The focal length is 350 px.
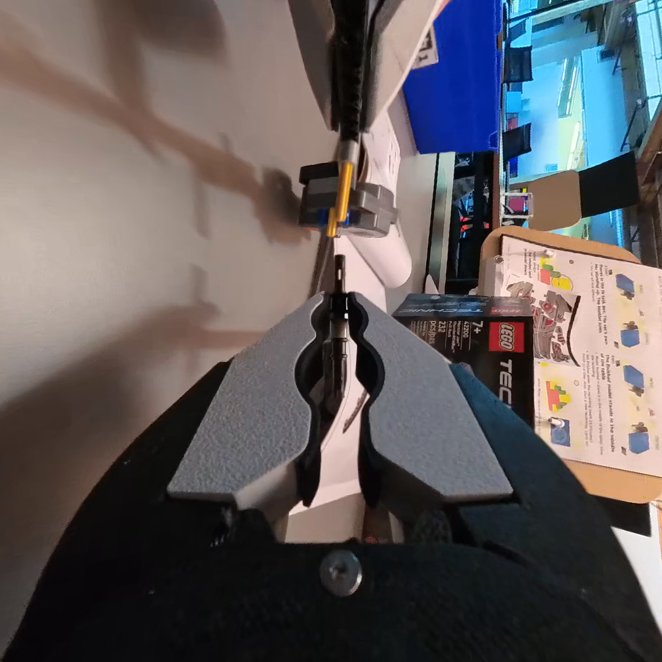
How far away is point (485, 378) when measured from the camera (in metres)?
0.322

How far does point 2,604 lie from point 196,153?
159 mm

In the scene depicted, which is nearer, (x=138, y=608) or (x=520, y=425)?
(x=138, y=608)

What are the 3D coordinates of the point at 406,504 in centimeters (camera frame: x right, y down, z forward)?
(1.5, 3.4, 7.0)

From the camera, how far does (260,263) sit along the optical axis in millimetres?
189

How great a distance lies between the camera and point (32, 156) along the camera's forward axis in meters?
0.100

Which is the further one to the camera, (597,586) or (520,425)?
(520,425)

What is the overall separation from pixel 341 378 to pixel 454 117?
0.421 m

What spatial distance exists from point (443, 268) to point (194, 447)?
2.198ft

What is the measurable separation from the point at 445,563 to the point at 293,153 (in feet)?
0.720

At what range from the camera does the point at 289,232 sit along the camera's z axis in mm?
212

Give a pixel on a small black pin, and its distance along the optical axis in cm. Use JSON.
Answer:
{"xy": [338, 316], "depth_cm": 13.7}

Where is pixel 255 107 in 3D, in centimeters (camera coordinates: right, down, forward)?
(-3.8, -11.6, 18.3)

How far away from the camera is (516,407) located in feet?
0.999

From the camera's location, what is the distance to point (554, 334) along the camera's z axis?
17.59 inches

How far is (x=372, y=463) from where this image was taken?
0.071 metres

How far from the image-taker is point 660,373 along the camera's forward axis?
0.439 meters

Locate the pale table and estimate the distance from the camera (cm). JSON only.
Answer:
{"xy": [79, 225], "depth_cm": 11.1}
